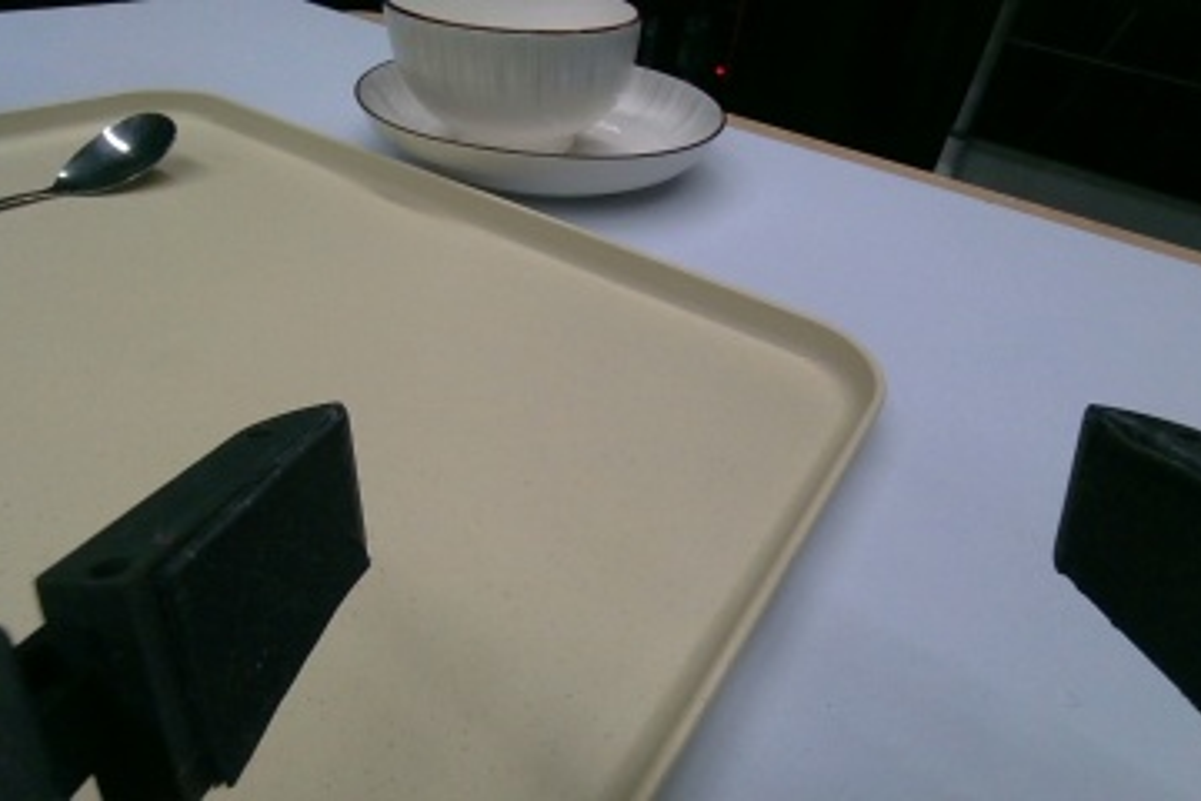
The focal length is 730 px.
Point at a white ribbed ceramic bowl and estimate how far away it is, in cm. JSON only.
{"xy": [512, 68], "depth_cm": 29.2}
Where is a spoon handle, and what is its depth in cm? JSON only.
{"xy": [21, 198], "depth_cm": 27.0}
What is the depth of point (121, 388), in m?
0.198
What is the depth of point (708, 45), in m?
1.711
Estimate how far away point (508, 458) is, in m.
0.192
